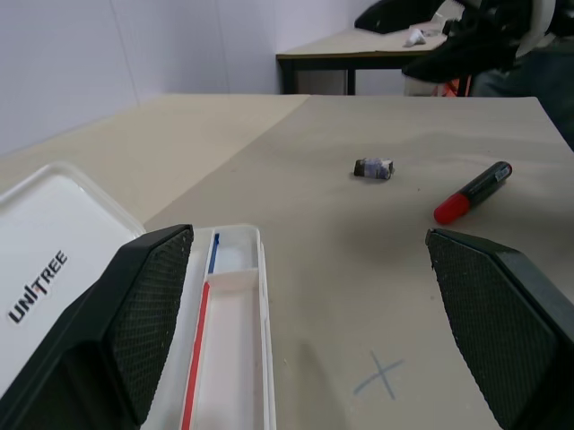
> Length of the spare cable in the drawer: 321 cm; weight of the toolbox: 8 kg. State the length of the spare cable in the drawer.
321 cm
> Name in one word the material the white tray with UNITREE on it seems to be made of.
Plastic
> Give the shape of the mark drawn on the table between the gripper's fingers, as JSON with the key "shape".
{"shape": "cross"}
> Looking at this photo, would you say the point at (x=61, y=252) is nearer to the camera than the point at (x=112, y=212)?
Yes.
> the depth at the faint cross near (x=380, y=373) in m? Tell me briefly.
0.183 m, roughly.
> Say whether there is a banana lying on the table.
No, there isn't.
